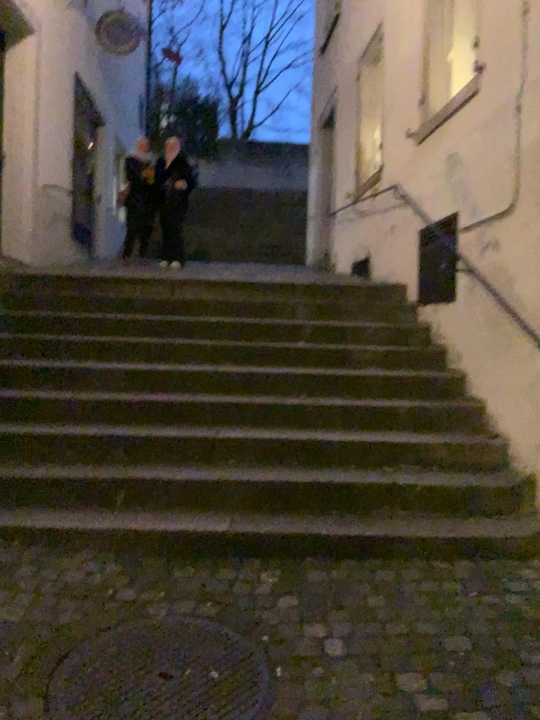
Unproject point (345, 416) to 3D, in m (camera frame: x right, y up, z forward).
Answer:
(0.48, -0.40, 3.74)

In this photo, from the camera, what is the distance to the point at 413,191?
4.95 meters

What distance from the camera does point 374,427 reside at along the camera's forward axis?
12.2 ft

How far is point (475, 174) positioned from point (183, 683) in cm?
326

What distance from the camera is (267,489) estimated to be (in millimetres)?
3264

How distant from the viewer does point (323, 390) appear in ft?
13.1

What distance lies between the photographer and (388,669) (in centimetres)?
200

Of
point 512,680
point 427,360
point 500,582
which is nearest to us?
point 512,680

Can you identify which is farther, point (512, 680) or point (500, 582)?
point (500, 582)

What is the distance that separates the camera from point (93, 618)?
229 cm

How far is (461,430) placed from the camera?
3699 millimetres

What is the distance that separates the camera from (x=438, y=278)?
4344mm

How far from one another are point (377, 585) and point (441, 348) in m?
2.14

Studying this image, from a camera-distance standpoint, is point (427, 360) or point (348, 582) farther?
point (427, 360)

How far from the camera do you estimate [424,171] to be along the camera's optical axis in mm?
4719

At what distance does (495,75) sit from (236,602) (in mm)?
3247

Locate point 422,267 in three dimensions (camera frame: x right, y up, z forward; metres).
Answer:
(1.20, 0.66, 4.69)

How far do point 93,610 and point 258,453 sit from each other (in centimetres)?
141

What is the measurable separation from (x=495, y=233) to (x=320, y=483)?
1.75 meters

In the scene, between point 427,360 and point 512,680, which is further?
point 427,360

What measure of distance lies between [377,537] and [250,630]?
0.91 m

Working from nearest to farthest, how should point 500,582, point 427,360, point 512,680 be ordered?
point 512,680
point 500,582
point 427,360

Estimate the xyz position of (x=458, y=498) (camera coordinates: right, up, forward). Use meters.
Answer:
(1.00, -0.77, 3.15)
